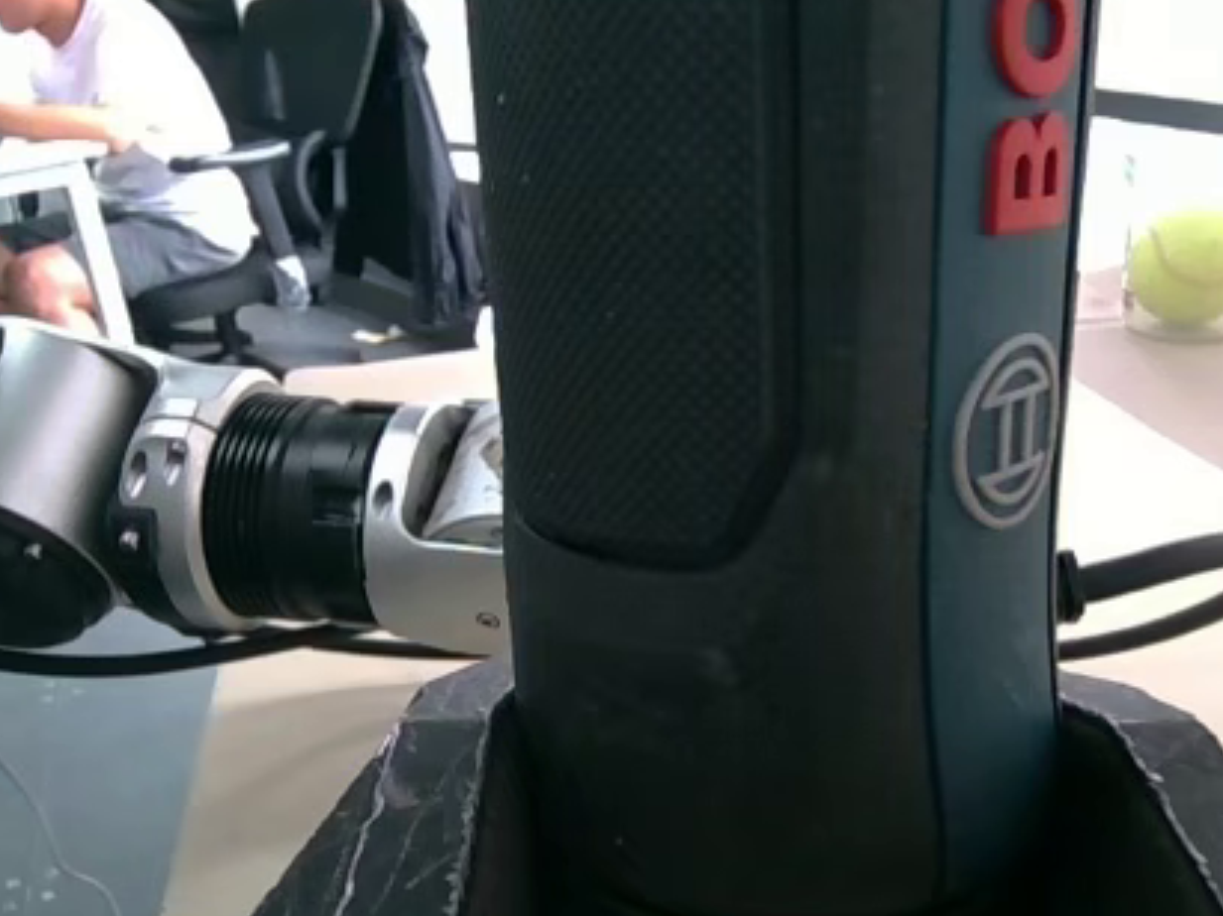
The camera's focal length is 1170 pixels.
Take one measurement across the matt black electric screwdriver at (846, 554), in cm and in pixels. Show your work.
True size ≈ 3.4 cm
Edge pixels: (510, 554), (1051, 554)
Apparent size = 1051 - 510 = 541 px
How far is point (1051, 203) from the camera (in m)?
0.065
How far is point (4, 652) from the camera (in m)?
0.276
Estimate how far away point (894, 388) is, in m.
0.062
